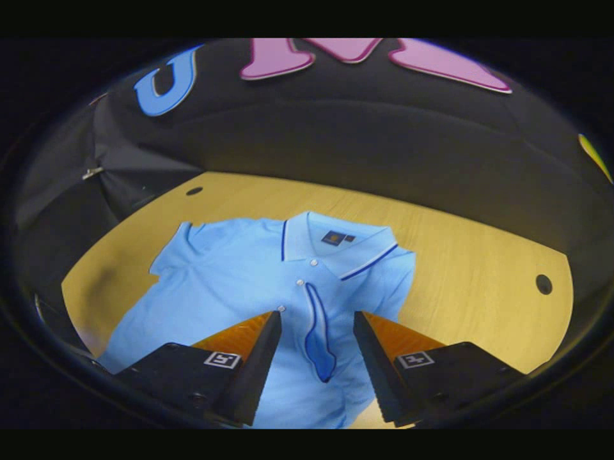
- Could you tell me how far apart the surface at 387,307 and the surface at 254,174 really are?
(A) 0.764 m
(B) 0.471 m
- (B)
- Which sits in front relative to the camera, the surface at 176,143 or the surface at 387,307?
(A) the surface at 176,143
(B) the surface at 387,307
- (B)
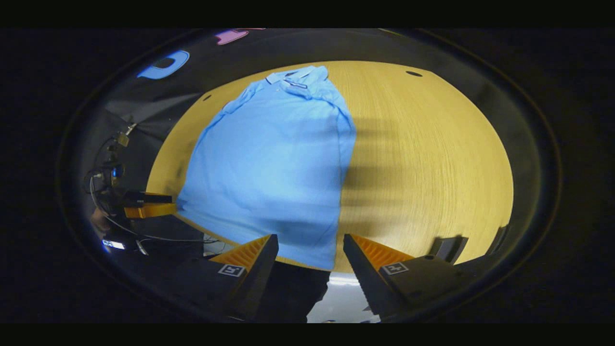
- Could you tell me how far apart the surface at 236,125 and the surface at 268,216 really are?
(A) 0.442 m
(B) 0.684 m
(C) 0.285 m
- (C)
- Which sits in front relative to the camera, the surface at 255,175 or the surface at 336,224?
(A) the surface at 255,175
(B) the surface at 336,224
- (B)
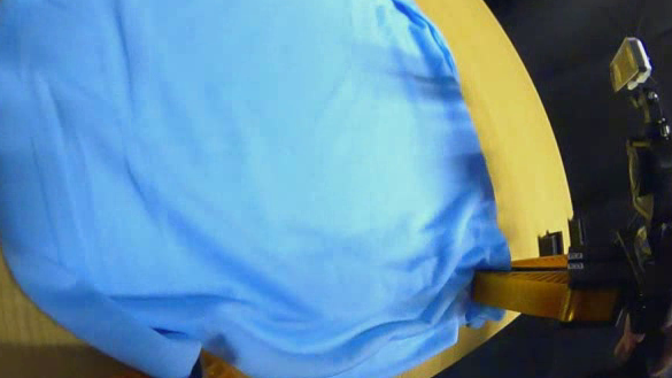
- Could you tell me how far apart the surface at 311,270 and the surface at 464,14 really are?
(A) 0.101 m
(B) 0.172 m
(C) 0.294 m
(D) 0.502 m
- (D)
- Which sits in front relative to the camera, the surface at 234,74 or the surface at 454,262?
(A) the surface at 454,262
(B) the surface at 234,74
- (B)
